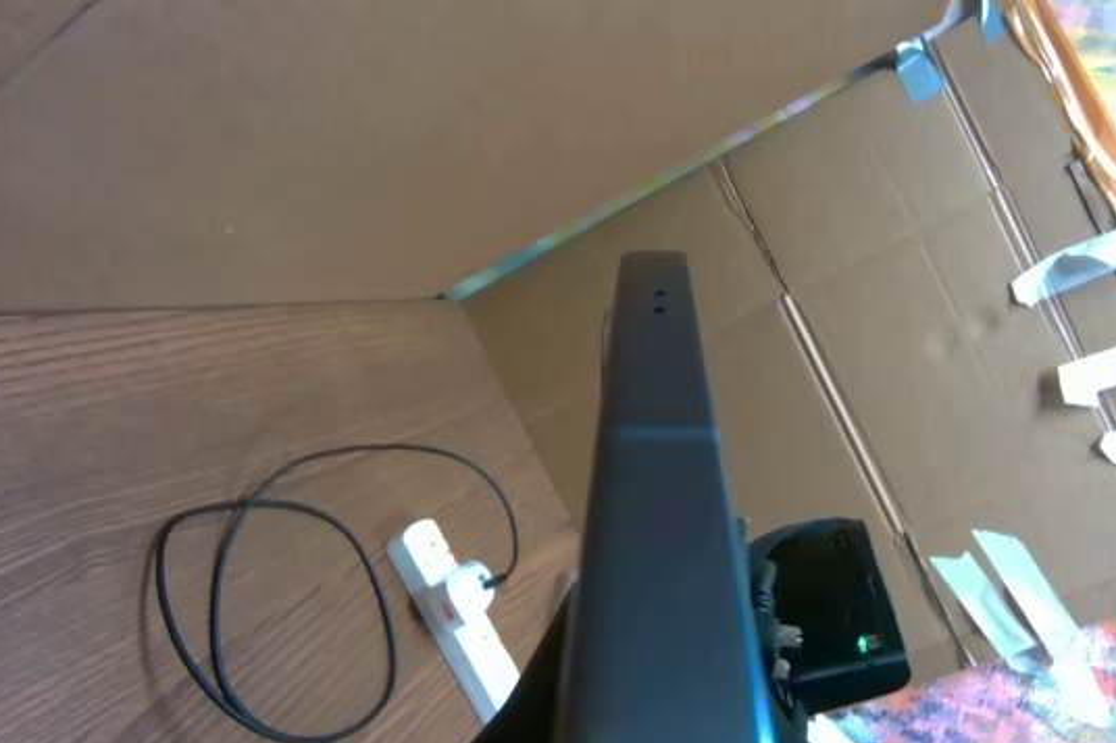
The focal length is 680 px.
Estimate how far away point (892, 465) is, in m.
0.943
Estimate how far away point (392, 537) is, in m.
0.659
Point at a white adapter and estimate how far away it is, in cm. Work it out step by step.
Pixel: (442, 583)
Edge pixels: (433, 632), (493, 598)
Apparent size = √((493 - 433)² + (632 - 598)²) = 69 px
True size ≈ 6.4 cm
Depth = focal length · true size / apparent size = 680 · 6.4 / 69 = 63.1 cm
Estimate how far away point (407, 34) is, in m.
0.378
